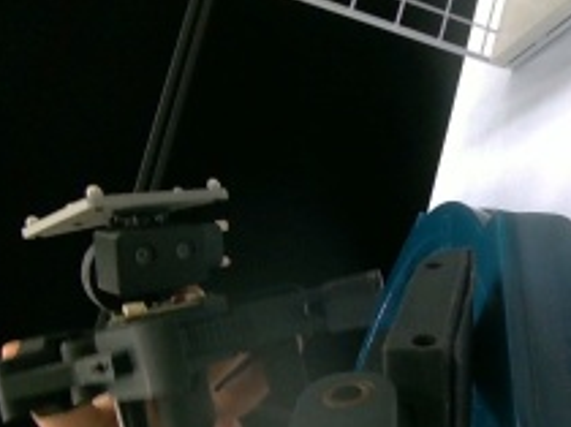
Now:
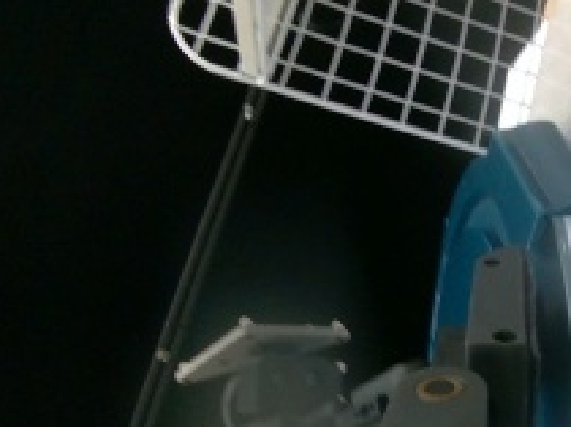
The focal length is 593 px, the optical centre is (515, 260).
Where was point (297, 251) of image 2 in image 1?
[269, 128]
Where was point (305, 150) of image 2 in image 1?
[274, 15]
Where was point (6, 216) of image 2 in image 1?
out of view
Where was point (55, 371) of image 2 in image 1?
[19, 246]
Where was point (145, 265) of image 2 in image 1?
[104, 137]
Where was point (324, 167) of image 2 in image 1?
[296, 35]
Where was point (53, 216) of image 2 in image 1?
out of view
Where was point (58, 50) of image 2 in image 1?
out of view
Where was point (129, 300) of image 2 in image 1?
[90, 175]
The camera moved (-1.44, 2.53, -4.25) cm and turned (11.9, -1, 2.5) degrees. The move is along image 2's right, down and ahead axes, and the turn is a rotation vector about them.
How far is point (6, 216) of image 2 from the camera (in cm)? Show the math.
Same point in image 1: out of view, so can't triangulate
Depth by eye: about 112.4 cm
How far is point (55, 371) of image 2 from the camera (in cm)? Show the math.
Same point in image 1: (19, 246)
Lens distortion: too large to triangulate
Depth by eye: about 108.1 cm
